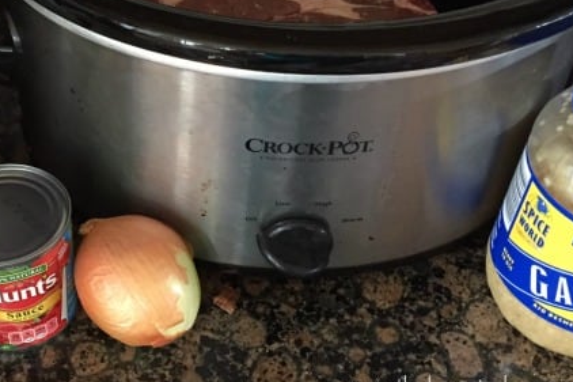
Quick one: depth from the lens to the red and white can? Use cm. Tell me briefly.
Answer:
It's about 65.9 centimetres away.
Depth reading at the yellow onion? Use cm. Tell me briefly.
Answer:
The camera is 67.7 centimetres from the yellow onion.
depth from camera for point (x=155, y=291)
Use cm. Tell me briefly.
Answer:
Point (x=155, y=291) sits about 67.9 centimetres away.
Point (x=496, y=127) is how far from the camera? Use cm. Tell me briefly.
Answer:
The camera is 68.2 centimetres from point (x=496, y=127).
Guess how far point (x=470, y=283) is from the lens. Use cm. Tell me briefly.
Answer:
Somewhere near 75.0 centimetres.
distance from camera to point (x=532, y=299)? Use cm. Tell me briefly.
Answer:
Roughly 69.4 centimetres from the viewpoint.
